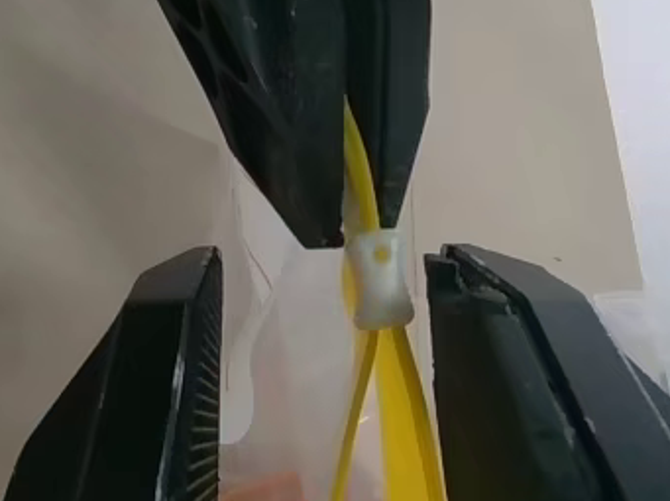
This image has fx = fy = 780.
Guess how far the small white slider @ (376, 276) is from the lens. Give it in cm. 9.7 cm
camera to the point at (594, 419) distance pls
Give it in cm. 6.4 cm
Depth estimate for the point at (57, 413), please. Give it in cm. 6.6 cm
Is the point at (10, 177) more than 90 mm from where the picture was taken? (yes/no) yes
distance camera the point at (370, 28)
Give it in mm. 91 mm
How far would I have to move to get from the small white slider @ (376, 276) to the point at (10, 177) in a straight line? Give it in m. 0.109 m
